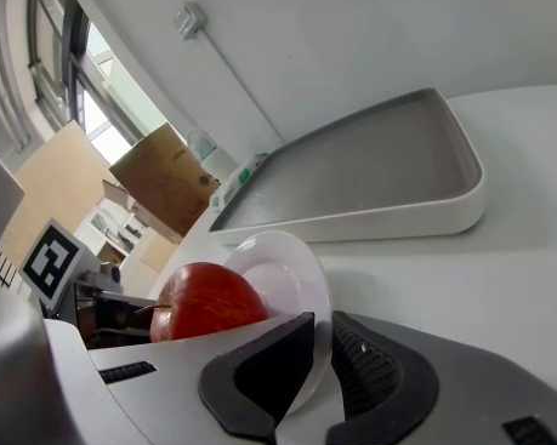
### Is pixel 185,229 less than 40 centimetres from the camera? Answer yes or no.
No

### Where along the depth axis is pixel 200,303, counting from the camera? A rough figure will do. Tell me briefly.
Around 12 centimetres.

### How far away from the viewer does pixel 307,230 sit? A rough figure will do. Tell me briefly.
Around 17 centimetres.

### Along the viewing direction, how far away is pixel 373,98? A rough figure will do. Tell me briefly.
36 centimetres or so.

### Roughly how far is pixel 373,98 from pixel 185,229 in the actual scene? A rough figure will do. Tell me briefly.
Estimated: 84 centimetres.

### How far back from the lens is pixel 405,138? A rough figure will do. Tell me briefly.
Depth: 17 centimetres.

### Judging from the image, how far is pixel 200,303 from pixel 307,230? A rough figure will do. Tell me briefly.
approx 11 centimetres

### How far from the camera would you say pixel 350,169 is? A rough figure will do. Tell me briefly.
21 centimetres from the camera.

